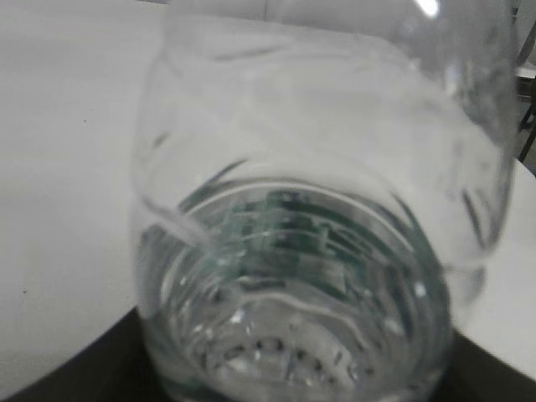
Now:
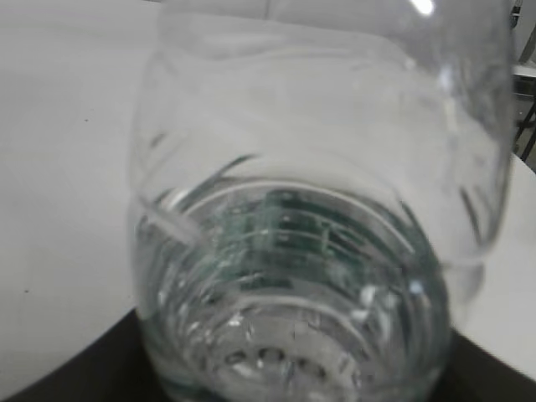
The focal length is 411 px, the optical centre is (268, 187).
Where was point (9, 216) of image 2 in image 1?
[12, 218]
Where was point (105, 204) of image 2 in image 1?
[107, 206]
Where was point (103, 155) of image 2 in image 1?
[105, 157]
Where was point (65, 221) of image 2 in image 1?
[68, 223]
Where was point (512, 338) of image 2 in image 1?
[510, 337]
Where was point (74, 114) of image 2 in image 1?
[75, 116]
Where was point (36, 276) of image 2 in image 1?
[40, 277]
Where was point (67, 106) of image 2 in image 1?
[68, 109]
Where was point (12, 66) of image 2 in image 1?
[13, 69]
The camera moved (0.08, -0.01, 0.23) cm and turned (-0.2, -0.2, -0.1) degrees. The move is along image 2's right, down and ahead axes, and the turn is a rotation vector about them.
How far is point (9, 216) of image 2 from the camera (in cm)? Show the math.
Same point in image 1: (12, 218)
Lens distortion: small
Without the rotation = (12, 218) rotated by (0.2, 0.2, 0.1) degrees = (14, 216)
Shift in x = 14 − 9 = 5 px, too small to triangulate
Depth ≈ 17.9 cm
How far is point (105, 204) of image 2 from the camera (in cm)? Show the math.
Same point in image 1: (107, 206)
Lens distortion: small
Without the rotation = (107, 206) rotated by (0.2, 0.2, 0.1) degrees = (109, 204)
Shift in x = 109 − 105 = 4 px, too small to triangulate
Depth ≈ 19.2 cm
